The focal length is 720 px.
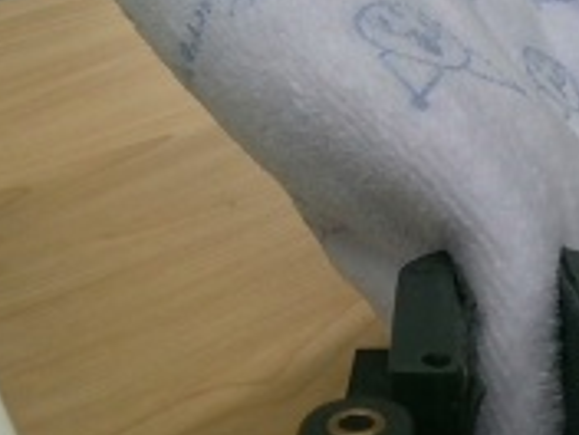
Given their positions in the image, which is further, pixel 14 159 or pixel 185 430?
pixel 14 159

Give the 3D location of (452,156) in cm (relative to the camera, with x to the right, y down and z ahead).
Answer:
(2.2, -0.8, 9.6)

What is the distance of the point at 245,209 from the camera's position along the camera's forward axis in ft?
1.134

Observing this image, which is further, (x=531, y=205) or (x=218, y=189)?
(x=218, y=189)

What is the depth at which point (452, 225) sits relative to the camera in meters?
0.097

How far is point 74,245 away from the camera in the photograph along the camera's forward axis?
0.337m

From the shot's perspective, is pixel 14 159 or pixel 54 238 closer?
pixel 54 238

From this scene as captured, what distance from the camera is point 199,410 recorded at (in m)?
0.270

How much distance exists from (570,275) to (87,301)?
0.252m

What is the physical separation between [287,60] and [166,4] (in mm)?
24

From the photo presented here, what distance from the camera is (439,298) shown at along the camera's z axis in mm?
90

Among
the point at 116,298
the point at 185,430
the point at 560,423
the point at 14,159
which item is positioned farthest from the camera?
the point at 14,159

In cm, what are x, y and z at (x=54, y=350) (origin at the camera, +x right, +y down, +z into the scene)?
(-8.9, 5.2, 29.5)

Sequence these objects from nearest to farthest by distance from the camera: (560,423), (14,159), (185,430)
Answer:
(560,423) < (185,430) < (14,159)

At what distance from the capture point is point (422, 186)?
97 mm

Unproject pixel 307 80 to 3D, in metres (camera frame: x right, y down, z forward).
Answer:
(0.003, -0.019, 0.101)

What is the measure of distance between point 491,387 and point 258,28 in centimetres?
6.0

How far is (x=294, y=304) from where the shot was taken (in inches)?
11.87

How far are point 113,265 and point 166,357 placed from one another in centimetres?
5.7

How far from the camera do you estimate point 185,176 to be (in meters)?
0.365

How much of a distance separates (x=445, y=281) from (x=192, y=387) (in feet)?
0.657

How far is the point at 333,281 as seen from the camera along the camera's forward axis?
309mm
